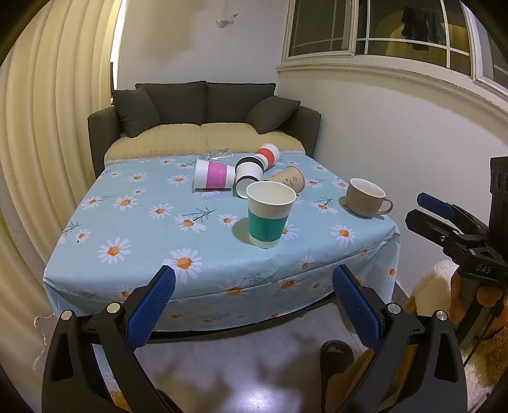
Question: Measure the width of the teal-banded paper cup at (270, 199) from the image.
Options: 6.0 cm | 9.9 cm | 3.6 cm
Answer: 6.0 cm

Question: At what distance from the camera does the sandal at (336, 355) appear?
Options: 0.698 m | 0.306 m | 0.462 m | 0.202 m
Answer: 0.462 m

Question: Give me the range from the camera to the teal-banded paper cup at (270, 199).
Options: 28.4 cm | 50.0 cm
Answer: 28.4 cm

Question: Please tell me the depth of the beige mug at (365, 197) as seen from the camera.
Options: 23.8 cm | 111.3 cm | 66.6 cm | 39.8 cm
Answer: 39.8 cm

